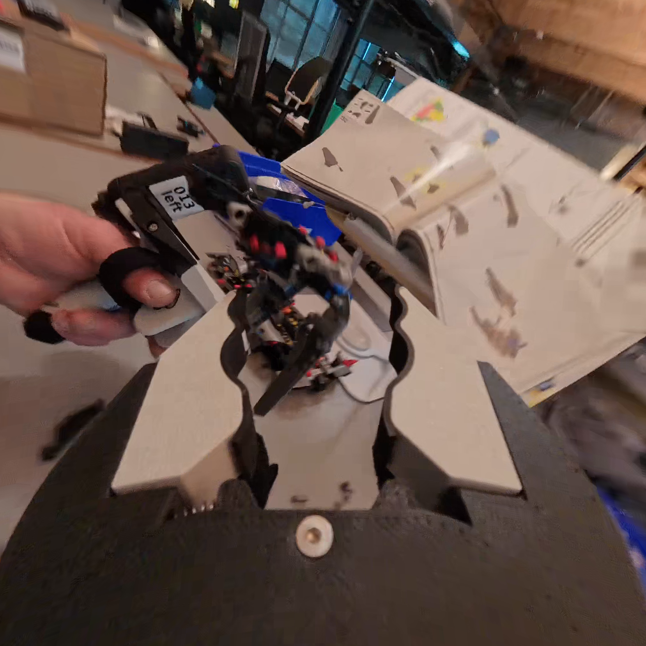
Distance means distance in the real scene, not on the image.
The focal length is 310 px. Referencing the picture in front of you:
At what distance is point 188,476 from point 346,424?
1.173 ft

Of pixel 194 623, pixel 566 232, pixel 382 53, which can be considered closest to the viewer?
pixel 194 623

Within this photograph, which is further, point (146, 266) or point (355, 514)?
point (146, 266)

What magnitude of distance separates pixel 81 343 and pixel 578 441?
542mm

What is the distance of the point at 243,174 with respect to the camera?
0.268 meters

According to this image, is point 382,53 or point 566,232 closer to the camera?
point 566,232

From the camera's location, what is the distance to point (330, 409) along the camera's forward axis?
407 millimetres

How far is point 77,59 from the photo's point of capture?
1.719 feet

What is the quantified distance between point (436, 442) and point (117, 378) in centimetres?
32.4

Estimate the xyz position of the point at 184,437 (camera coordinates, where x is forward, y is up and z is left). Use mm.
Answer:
(68, -25, 30)

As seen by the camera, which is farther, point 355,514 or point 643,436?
point 643,436

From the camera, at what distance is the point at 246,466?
77mm

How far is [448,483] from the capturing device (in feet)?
0.205

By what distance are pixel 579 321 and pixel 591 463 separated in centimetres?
17.9

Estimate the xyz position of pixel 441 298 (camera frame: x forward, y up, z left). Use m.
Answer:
(0.344, 0.027, -0.129)

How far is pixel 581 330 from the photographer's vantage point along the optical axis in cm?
36.8

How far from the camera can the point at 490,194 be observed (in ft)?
1.290

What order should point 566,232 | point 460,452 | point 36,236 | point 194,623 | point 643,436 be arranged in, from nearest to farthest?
1. point 194,623
2. point 460,452
3. point 36,236
4. point 643,436
5. point 566,232

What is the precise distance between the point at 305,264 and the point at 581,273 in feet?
1.340

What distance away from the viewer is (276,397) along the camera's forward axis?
0.666ft

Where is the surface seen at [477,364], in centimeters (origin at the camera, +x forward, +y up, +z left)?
(9.1, -1.2, -4.4)

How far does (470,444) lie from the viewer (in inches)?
2.70

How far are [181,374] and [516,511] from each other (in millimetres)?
80
